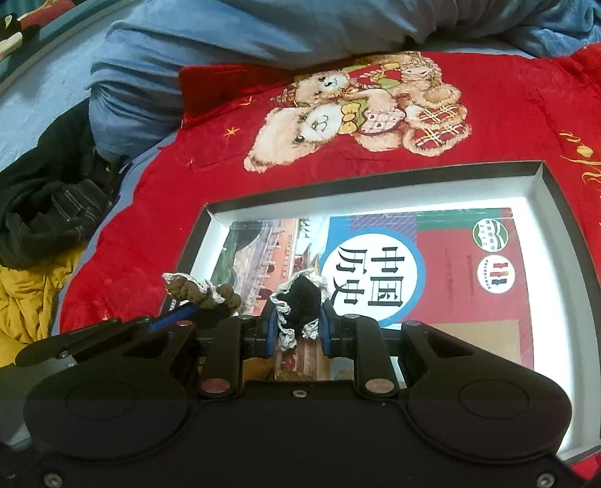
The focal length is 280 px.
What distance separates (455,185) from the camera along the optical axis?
199 millimetres

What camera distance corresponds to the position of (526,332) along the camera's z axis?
0.130m

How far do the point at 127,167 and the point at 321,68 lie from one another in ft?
1.469

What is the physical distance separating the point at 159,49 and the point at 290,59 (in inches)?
9.96

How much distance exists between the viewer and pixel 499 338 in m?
0.137

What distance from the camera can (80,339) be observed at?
125 millimetres

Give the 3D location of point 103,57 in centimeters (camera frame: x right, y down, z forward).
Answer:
(-41.9, -38.3, 39.4)

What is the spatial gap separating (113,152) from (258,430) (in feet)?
2.289

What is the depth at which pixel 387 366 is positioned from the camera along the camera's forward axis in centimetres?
6.3

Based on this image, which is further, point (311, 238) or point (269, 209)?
point (269, 209)

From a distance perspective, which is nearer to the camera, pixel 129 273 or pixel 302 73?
pixel 129 273

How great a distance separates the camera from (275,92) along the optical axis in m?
0.463

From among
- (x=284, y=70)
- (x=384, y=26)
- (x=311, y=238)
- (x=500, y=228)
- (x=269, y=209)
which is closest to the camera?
(x=500, y=228)

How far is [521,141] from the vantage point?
0.219 metres

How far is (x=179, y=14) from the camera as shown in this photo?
0.359 meters

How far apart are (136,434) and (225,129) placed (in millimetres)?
460

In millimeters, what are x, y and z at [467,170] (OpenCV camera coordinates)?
(135, -52, 190)
